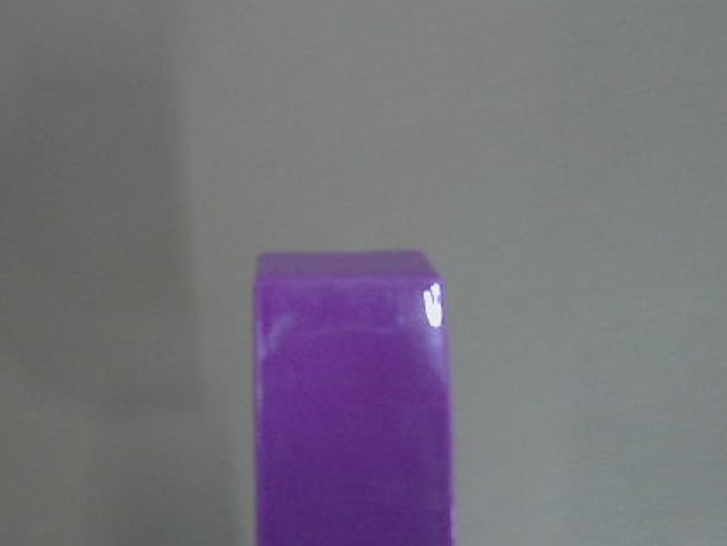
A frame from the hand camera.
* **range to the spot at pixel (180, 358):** 24 cm.
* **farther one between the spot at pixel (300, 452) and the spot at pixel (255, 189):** The spot at pixel (255, 189).
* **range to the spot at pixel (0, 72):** 22 cm.
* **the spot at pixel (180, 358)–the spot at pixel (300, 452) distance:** 12 cm.
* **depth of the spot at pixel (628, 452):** 27 cm.
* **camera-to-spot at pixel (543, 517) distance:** 27 cm.
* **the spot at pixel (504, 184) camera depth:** 24 cm.
